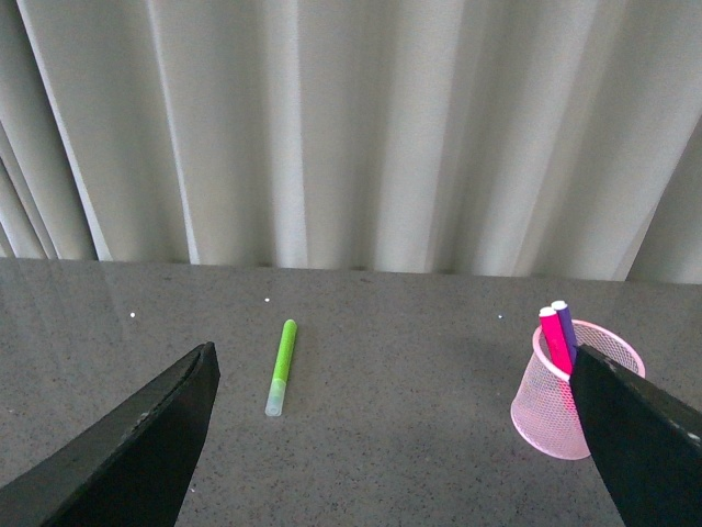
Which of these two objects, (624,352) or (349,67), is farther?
(349,67)

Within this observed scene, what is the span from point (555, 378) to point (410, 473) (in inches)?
5.83

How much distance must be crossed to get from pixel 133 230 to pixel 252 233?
0.173 metres

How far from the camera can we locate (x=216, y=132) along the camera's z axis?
560mm

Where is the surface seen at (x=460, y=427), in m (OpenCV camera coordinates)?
(0.106, 0.154, 0.424)

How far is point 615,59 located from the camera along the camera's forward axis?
0.529m

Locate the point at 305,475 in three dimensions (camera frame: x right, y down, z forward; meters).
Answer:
(-0.039, 0.177, 0.374)

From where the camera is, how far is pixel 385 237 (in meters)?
0.642

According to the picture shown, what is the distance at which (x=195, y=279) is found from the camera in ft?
2.045

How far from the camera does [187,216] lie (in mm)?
609

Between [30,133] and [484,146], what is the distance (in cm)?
58.4

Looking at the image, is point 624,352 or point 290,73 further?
point 290,73

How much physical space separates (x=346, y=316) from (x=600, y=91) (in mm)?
433

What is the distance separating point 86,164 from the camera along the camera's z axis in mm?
553

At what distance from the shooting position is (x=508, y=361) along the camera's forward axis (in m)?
0.506

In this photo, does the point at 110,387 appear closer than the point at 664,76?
Yes

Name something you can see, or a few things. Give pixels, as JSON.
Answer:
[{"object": "cup", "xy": [566, 402]}]

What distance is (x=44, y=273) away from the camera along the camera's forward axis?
0.617 m
